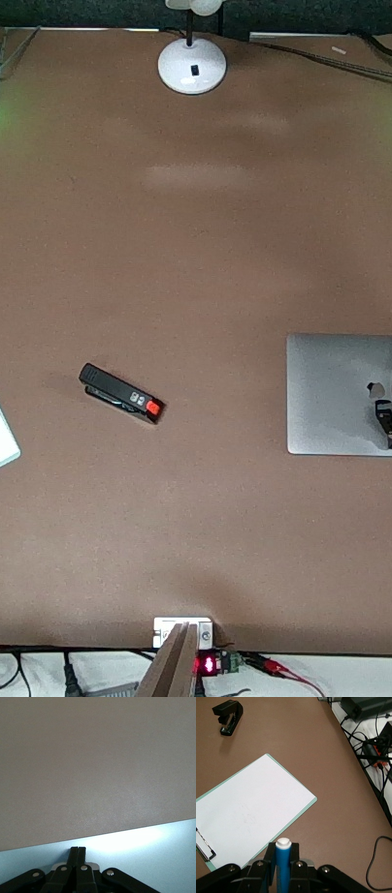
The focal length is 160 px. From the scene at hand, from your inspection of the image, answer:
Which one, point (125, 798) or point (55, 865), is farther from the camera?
point (125, 798)

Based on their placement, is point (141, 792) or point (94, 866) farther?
point (141, 792)

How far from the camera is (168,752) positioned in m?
0.238

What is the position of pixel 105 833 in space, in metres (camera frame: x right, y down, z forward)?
(0.009, 0.046, 0.187)

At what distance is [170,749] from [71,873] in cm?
21.8

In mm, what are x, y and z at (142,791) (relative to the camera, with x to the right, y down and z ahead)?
(59, -4, 213)

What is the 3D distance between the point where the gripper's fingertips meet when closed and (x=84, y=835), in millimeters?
28

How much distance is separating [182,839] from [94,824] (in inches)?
4.38

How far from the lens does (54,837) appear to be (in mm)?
178

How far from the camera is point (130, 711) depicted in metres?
0.246

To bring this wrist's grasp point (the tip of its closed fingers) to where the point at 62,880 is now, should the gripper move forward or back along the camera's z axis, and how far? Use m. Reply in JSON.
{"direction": "back", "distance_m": 0.064}

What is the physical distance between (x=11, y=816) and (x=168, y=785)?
0.205 metres

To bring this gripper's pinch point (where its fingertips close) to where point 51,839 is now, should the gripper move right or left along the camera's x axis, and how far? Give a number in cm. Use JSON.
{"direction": "left", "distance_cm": 3.3}

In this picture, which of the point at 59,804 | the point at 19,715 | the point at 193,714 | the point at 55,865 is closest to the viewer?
the point at 55,865

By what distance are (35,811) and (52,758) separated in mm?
71

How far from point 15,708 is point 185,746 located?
25.3 centimetres

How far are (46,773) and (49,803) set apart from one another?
0.129ft

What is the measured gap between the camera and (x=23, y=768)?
193 mm

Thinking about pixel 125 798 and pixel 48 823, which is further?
pixel 125 798

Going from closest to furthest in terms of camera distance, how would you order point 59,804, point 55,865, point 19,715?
point 55,865 < point 59,804 < point 19,715

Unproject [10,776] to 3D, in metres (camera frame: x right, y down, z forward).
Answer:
(-0.107, -0.022, 0.187)

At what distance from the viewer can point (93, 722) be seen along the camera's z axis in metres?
0.229

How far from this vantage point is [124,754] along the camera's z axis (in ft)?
0.735

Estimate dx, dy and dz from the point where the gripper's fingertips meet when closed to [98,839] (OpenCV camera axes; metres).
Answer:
(0.021, -0.013, 0.020)

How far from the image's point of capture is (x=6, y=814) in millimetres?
175

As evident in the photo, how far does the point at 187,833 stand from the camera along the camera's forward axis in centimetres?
20.5

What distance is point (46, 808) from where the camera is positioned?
185 mm
